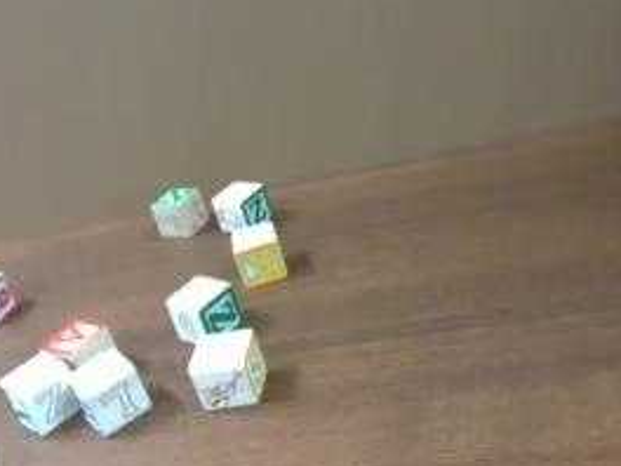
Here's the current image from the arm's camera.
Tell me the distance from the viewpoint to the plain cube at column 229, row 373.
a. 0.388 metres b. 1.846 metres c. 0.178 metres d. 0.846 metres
a
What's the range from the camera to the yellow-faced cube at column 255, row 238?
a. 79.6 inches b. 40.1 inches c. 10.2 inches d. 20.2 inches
d
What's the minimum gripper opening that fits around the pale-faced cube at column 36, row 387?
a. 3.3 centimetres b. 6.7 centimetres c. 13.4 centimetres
a
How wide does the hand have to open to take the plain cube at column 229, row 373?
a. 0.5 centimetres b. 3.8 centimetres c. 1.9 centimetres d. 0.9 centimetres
b
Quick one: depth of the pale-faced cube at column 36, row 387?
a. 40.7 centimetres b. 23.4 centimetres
a
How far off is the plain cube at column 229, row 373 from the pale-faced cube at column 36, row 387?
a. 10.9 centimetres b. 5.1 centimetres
a
